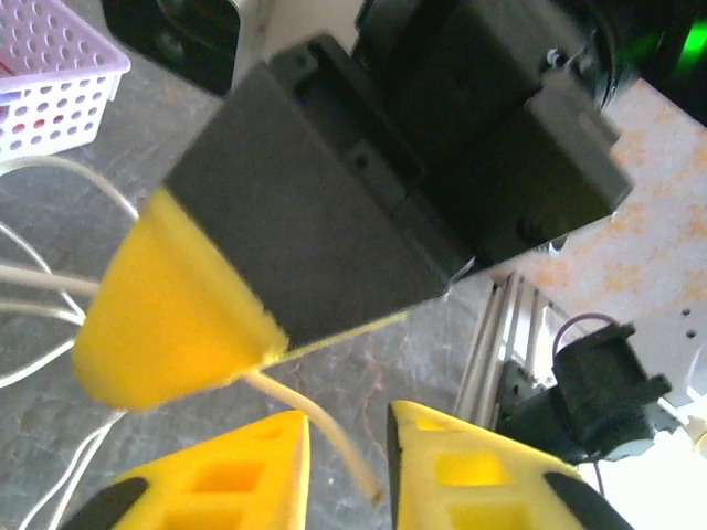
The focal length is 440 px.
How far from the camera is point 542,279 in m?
0.667

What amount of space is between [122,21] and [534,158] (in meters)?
0.119

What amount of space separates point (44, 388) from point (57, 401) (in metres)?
0.010

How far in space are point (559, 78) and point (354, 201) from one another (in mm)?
41

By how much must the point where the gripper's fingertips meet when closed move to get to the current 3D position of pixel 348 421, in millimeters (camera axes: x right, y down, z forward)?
(-1, 84, 237)

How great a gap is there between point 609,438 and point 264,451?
13.63 inches

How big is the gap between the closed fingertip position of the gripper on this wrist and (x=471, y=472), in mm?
30

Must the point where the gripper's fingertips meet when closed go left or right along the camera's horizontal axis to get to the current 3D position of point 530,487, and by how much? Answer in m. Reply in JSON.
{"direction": "right", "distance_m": 0.024}

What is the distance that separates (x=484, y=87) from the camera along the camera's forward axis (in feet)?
0.250

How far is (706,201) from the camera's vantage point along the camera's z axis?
0.543 meters

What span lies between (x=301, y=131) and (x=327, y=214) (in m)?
0.016

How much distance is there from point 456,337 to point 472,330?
36 mm

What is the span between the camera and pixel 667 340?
0.314 meters

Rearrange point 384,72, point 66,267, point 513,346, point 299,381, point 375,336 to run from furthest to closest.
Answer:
point 513,346 > point 375,336 > point 299,381 > point 66,267 > point 384,72

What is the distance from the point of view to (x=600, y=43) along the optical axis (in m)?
0.121

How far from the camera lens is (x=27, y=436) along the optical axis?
218mm

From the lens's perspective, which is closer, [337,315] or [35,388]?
[337,315]

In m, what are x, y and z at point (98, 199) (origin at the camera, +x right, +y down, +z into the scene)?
(-0.193, -0.052, 0.334)

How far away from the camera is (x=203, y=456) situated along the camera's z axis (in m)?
0.069

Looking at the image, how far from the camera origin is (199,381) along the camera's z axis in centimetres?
7.5

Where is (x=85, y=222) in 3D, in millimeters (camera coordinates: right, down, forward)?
(-191, -32, 314)

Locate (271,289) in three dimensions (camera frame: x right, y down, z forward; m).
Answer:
(-0.013, 0.004, 0.072)

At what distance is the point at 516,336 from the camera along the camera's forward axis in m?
0.555

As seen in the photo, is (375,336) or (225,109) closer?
(225,109)

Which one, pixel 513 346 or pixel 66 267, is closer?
pixel 66 267

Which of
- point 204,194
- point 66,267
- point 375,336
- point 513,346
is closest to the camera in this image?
point 204,194

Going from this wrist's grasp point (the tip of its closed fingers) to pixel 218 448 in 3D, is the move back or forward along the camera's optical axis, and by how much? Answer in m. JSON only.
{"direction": "back", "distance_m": 0.021}
